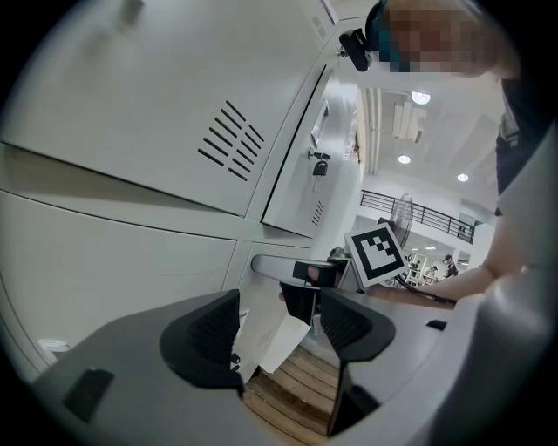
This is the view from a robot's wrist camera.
Prompt: Which is closest to the camera between the surface at x=254, y=200 and the surface at x=333, y=327?
Response: surface at x=333, y=327

Prompt: Is distance camera to the surface at x=295, y=272 smaller than 7.3 inches?
Response: yes

Prompt: Need depth of the surface at x=385, y=192 from the camera. Measure in inches. Just the number.
Response: 186.9

Prompt: Please verify whether the lens is less than 90 inches from the surface at x=388, y=211.
Response: no

